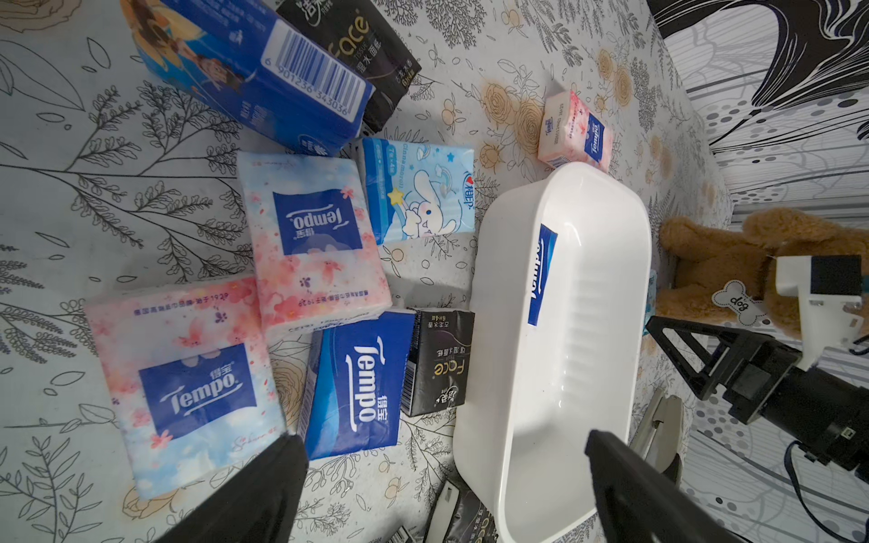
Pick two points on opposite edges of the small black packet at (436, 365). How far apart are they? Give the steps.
Actual size ~ 6.2 cm
Edges: (431, 412), (443, 309)
Size in the image = sqrt((443 - 431)**2 + (412 - 309)**2) = 104 px
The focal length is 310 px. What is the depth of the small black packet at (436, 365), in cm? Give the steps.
Distance = focal length * actual size / size in the image = 310 * 6.2 / 104 = 18.5 cm
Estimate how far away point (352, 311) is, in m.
0.130
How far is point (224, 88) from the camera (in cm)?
11.4
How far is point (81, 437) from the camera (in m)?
0.123
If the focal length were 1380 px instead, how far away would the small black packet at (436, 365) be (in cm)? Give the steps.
Distance = focal length * actual size / size in the image = 1380 * 6.2 / 104 = 82.3 cm
